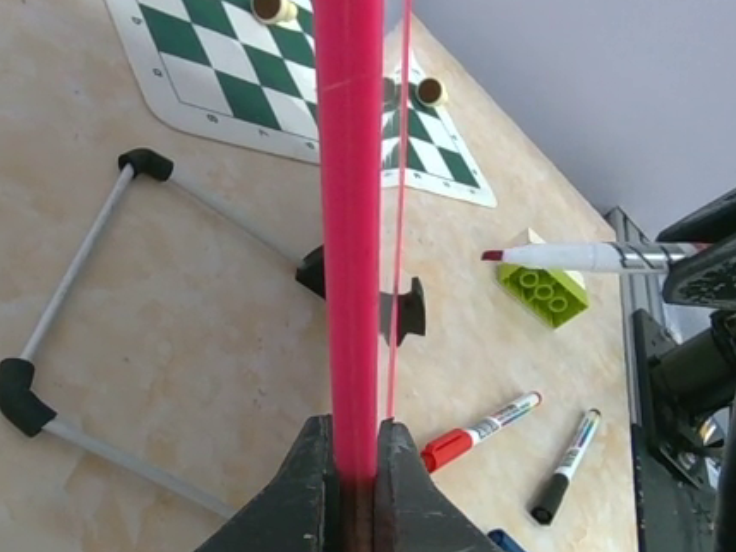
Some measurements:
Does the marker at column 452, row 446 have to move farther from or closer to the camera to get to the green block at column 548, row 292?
Farther.
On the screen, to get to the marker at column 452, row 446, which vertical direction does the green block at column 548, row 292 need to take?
Down.
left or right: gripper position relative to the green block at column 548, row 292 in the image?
Left.
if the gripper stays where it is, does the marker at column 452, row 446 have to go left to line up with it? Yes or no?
Yes.
